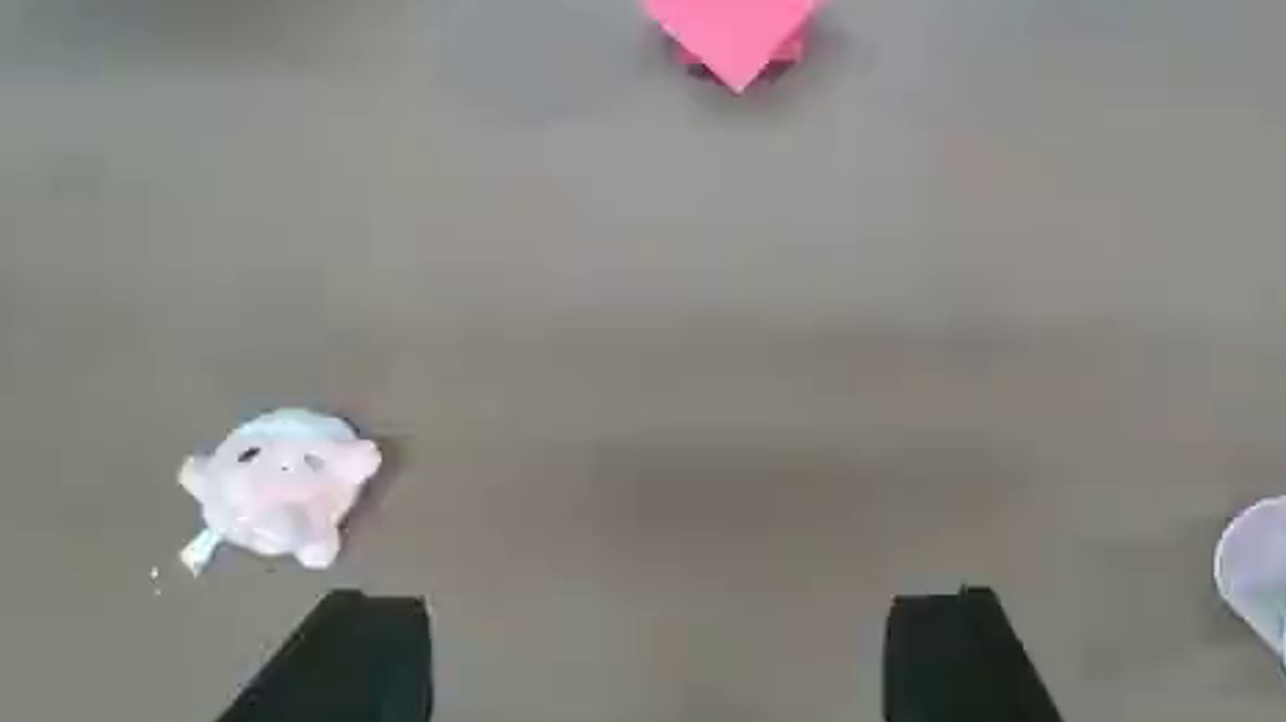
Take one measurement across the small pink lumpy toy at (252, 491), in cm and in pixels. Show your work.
True size ≈ 9.7 cm
Endpoints: (186, 494), (366, 486)
Size in pixels = sqrt((366 - 186)^2 + (494 - 486)^2) = 180 px
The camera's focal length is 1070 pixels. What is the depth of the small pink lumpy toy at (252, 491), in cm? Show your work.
Depth = focal length * true size / size in pixels = 1070 * 9.7 / 180 = 57.7 cm
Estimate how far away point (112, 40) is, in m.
0.591
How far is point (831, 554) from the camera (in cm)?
63.0
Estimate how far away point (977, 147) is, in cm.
59.6
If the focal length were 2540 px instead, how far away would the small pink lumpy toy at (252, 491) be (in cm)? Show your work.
Depth = focal length * true size / size in pixels = 2540 * 9.7 / 180 = 136.9 cm
